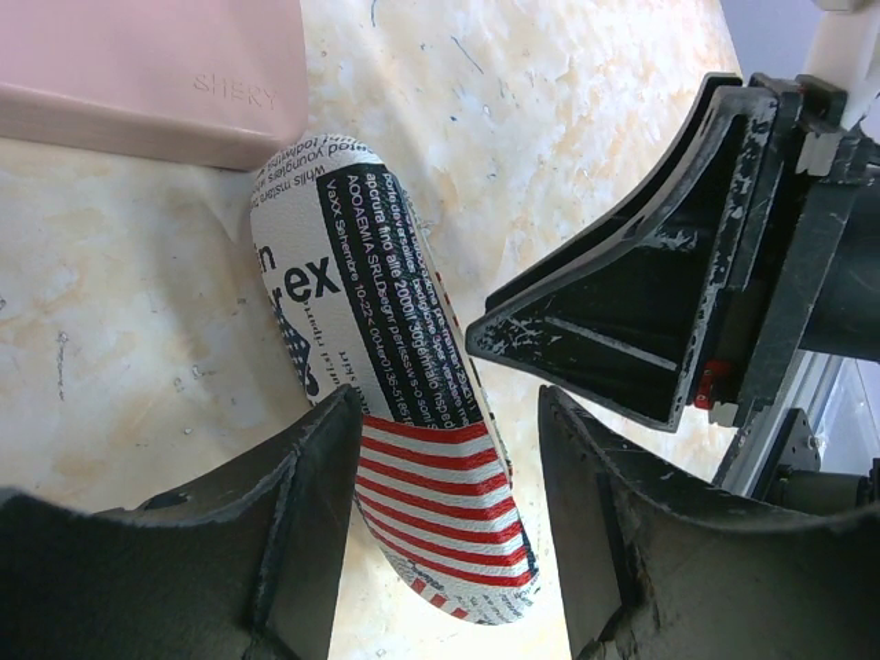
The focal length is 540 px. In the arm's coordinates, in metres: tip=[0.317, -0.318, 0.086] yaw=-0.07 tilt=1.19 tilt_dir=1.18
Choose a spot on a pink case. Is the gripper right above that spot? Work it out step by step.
Pink case: at (187, 81)
Where the gripper would land: (434, 401)
Offset right in the image ~ -0.069 m
Offset up in the image ~ 0.089 m
Image right, in the arm's axes = (cos(yaw), sin(yaw)) = (cos(-0.07), sin(-0.07)) = (0.998, -0.070)
Image up, in the arm's axes = (-sin(yaw), cos(yaw)) = (0.070, 0.998)
Move = offset right * image right + offset up * image up = -0.069 * (0.998, -0.070) + 0.089 * (0.070, 0.998) = (-0.063, 0.094) m
Target = tip + move = (0.317, -0.318) + (-0.063, 0.094) = (0.254, -0.224) m
Distance to move = sqrt((-0.063)**2 + 0.094**2) = 0.113 m
Lined up (within 0.02 m)? 0.113 >= 0.02, so no
